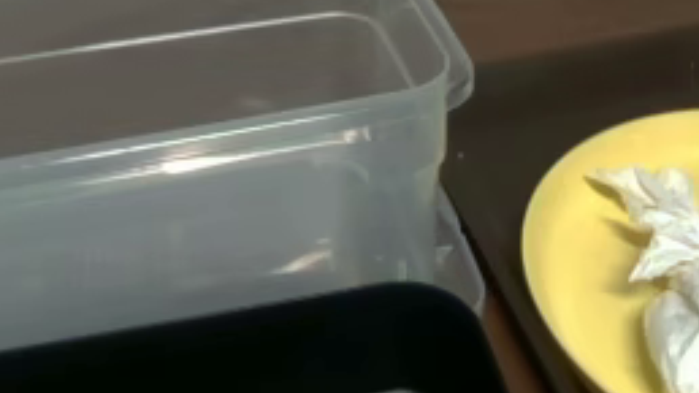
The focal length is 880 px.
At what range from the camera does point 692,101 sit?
415mm

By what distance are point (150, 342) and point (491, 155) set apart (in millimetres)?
182

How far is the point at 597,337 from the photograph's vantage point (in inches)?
11.97

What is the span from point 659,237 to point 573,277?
0.035 m

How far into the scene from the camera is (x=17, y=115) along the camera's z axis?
1.180 feet

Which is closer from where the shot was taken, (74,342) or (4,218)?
(4,218)

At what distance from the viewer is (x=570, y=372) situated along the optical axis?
28.9cm

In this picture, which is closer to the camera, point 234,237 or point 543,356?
point 234,237

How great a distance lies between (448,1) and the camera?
0.516 meters

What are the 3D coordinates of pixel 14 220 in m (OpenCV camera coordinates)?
(-0.091, 0.006, 0.246)

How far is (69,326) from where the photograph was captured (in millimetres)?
278

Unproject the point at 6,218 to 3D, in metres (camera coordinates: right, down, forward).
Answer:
(-0.093, 0.005, 0.245)

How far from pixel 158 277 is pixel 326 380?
0.062 metres

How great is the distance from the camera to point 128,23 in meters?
0.347

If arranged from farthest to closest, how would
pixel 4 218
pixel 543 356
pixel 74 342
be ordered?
pixel 543 356
pixel 74 342
pixel 4 218

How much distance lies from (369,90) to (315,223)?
10.2cm

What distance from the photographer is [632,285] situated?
1.061 ft

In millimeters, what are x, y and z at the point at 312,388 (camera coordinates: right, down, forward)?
(-11, 60, 289)

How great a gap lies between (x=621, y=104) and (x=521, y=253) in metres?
0.143

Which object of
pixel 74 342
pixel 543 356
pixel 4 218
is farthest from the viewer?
pixel 543 356

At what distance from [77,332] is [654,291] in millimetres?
198

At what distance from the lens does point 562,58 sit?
0.440 metres

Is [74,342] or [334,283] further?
[334,283]
